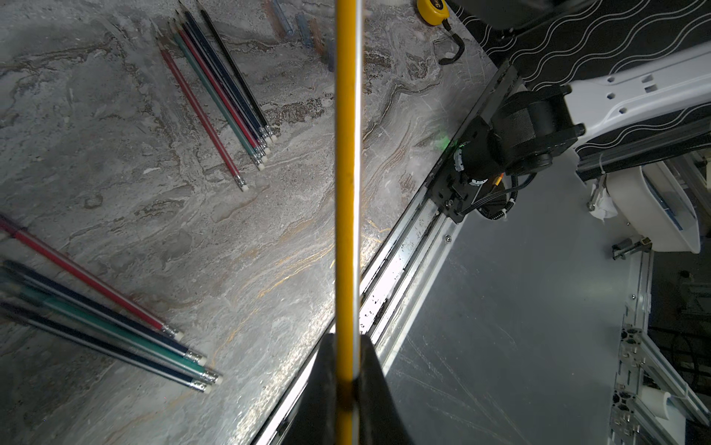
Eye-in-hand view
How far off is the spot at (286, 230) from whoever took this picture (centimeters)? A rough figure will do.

28 cm

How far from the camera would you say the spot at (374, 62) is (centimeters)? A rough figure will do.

39 cm

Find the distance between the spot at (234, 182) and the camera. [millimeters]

274 mm

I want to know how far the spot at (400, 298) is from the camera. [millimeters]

322 mm

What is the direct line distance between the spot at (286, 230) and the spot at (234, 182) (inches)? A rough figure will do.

3 in

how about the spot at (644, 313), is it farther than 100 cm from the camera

no

